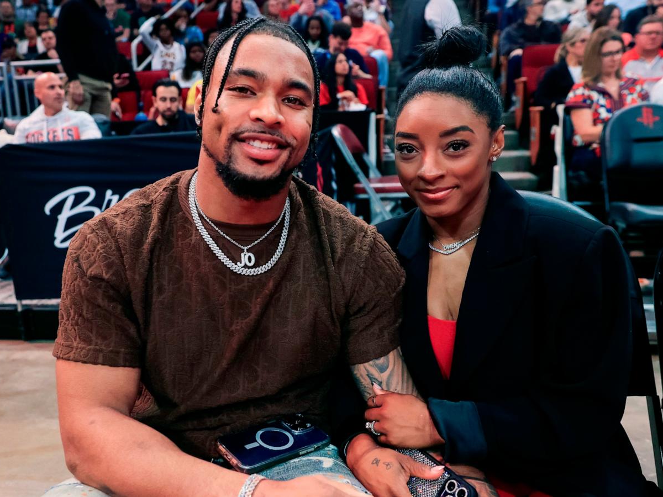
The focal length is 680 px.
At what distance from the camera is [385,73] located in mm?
8776

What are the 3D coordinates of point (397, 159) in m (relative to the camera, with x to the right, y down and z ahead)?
(0.16, -0.22, 1.65)

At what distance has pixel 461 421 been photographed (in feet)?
4.79

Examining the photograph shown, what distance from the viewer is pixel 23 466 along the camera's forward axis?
9.52 feet

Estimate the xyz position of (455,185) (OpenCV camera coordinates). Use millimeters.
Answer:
(288, -147, 1569)

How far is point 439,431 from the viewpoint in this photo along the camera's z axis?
1.46m

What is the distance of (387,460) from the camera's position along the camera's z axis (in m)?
1.47

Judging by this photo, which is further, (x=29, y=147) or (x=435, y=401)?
(x=29, y=147)

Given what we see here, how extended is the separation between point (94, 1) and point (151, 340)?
5.91 metres

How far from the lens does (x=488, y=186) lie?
166cm

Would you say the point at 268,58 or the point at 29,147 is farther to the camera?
the point at 29,147

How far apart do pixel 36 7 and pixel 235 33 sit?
1255cm

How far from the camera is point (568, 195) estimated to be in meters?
4.97

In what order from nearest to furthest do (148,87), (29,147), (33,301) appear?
(29,147) → (33,301) → (148,87)

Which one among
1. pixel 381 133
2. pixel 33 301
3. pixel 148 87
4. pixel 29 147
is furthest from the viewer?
pixel 148 87

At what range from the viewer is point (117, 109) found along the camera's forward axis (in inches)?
313

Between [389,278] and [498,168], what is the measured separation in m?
5.77

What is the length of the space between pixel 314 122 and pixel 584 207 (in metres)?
3.70

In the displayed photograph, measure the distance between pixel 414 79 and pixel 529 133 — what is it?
228 inches

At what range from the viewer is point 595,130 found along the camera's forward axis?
4.89 m

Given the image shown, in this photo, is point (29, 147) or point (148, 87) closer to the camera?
point (29, 147)

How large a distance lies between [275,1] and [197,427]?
29.1ft

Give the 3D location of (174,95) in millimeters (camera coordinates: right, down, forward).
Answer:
(-1384, -1350, 5987)
